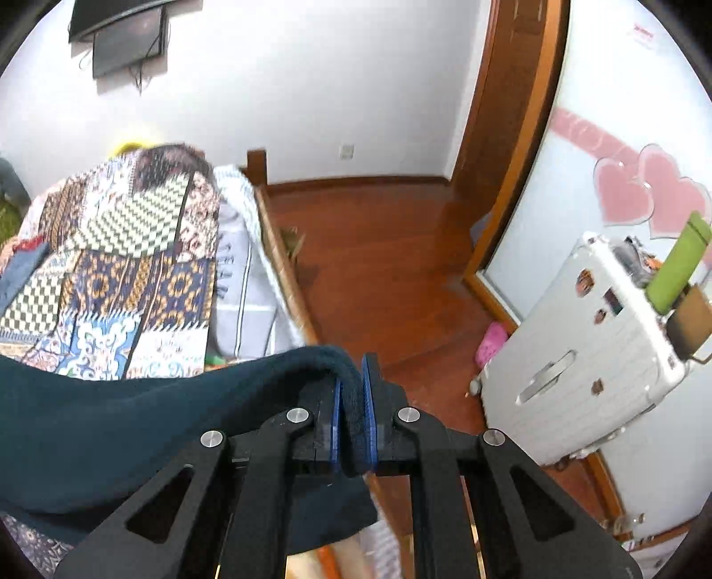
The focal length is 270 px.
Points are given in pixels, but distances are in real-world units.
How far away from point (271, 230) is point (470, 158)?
1.668 meters

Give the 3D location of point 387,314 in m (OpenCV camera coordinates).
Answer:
(0.151, 0.072, 1.048)

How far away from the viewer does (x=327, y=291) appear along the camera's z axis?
110.1 cm

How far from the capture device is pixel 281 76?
3.507ft

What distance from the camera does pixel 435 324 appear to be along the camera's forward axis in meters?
1.038

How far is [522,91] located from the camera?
1.033 meters

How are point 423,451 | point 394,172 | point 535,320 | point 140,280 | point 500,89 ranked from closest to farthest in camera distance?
1. point 423,451
2. point 140,280
3. point 535,320
4. point 500,89
5. point 394,172

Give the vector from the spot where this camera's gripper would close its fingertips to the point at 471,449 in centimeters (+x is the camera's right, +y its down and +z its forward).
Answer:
(3.5, 0.8, -6.4)

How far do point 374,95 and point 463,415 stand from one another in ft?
5.558

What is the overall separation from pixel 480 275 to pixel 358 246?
0.595 metres

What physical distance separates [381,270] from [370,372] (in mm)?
1135

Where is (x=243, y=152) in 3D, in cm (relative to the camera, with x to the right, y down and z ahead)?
(-58.7, -80.5, 132.5)

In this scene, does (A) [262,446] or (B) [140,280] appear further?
(B) [140,280]

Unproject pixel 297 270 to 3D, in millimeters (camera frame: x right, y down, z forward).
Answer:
(-215, -107, 1169)

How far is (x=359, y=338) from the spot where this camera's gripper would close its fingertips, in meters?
0.842

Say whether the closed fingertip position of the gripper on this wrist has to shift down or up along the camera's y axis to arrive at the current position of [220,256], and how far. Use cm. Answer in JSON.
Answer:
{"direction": "up", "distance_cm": 10.0}

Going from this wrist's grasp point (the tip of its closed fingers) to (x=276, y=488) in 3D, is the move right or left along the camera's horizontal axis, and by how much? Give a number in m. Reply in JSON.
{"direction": "left", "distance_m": 0.018}

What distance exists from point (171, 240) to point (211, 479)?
468 millimetres

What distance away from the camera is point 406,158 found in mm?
1764

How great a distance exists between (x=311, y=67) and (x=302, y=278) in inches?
44.79

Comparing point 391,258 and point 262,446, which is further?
point 391,258

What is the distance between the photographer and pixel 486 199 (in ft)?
5.333

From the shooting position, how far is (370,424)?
0.077 meters

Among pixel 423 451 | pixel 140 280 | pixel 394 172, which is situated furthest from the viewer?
pixel 394 172

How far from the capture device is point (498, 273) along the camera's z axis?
1.057 meters

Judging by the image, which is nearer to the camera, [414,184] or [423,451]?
[423,451]

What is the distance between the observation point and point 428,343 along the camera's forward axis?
3.192 ft
